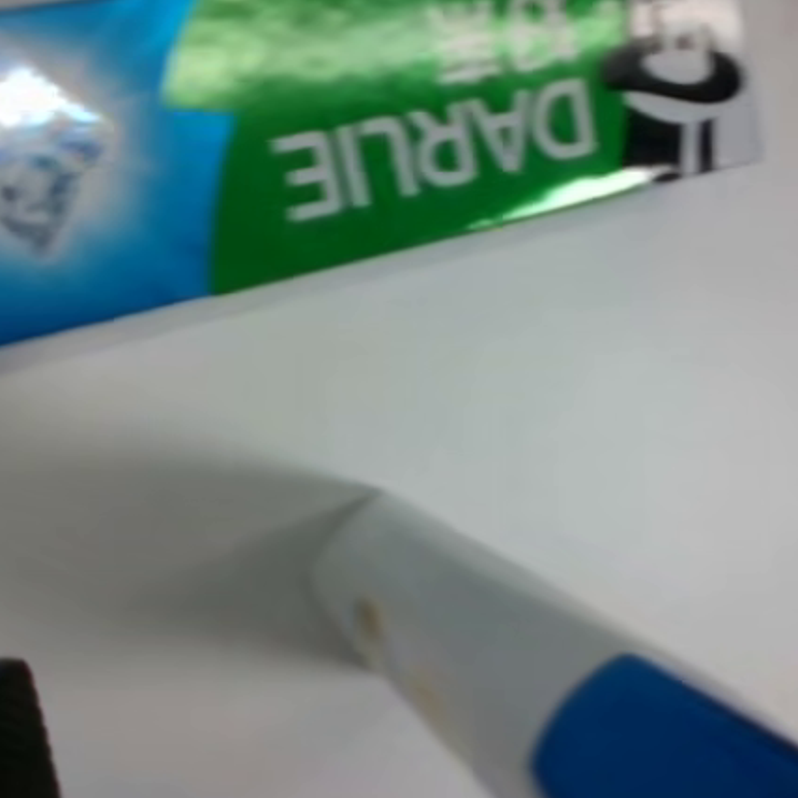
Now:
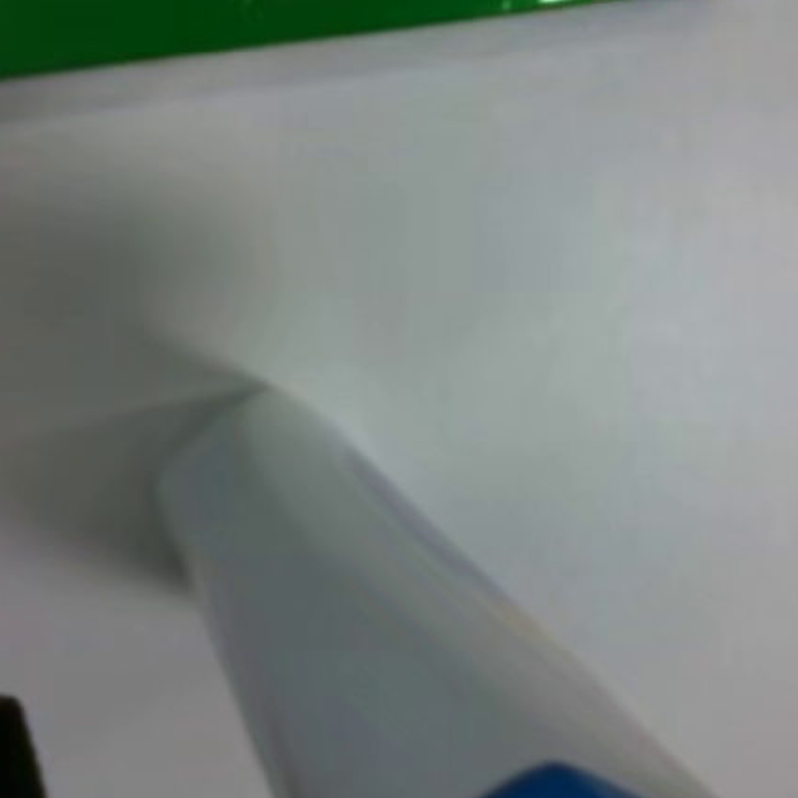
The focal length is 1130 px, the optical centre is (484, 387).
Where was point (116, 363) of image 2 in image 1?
[280, 528]
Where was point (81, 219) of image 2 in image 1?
[250, 427]
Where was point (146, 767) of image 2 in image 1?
out of view
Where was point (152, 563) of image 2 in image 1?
[316, 681]
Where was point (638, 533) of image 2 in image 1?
[668, 611]
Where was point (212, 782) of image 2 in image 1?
out of view
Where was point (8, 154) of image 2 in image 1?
[200, 389]
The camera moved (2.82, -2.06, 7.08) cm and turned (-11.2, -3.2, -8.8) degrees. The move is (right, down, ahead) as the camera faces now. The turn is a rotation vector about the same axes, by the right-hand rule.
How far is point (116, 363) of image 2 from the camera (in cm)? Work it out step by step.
In image 1: (280, 528)
Lens distortion: small
With the camera's turn undone = (280, 528) rotated by (11.2, 3.2, 8.8) degrees = (343, 279)
Disparity in x = 343 − 116 = 227 px
Pixels from centre = 343 − 484 = -141 px
Depth = (focal length × move right − pixels from centre × move ahead) / disparity = (1130 × 2.82 − (-141) × 7.08) / 227 = (3186.6 − (-998.28)) / 227 = 4184.88 / 227 = 18.4 cm
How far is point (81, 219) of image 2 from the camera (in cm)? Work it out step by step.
In image 1: (250, 427)
Lens distortion: small
With the camera's turn undone = (250, 427) rotated by (11.2, 3.2, 8.8) degrees = (326, 174)
Disparity in x = 326 − 81 = 245 px
Pixels from centre = 326 − 484 = -158 px
Depth = (focal length × move right − pixels from centre × move ahead) / disparity = (1130 × 2.82 − (-158) × 7.08) / 245 = (3186.6 − (-1118.64)) / 245 = 4305.24 / 245 = 17.6 cm
